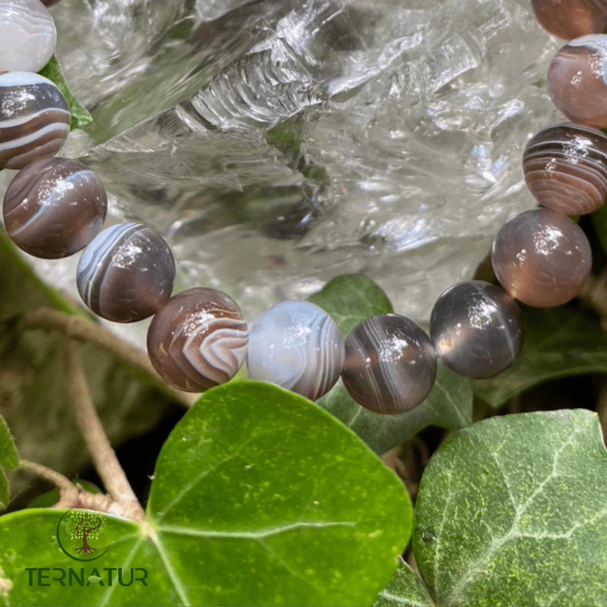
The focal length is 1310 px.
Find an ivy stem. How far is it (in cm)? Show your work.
Pixel: (98, 435)
Edges: (65, 340), (134, 519)
Span in pixels = √((134 - 65)² + (519 - 340)²) = 192 px
Actual span ≈ 1.6 cm
Distance = focal length · actual span / span in pixels = 1310 · 1.6 / 192 = 10.9 cm
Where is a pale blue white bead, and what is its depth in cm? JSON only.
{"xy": [296, 349], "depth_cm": 10.1}
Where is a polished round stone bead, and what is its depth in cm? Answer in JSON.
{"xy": [54, 208], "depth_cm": 10.0}
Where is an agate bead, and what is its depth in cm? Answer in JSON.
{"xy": [198, 340], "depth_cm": 10.0}
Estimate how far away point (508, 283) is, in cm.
10.6
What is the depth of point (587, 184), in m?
0.103
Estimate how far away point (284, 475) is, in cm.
9.2
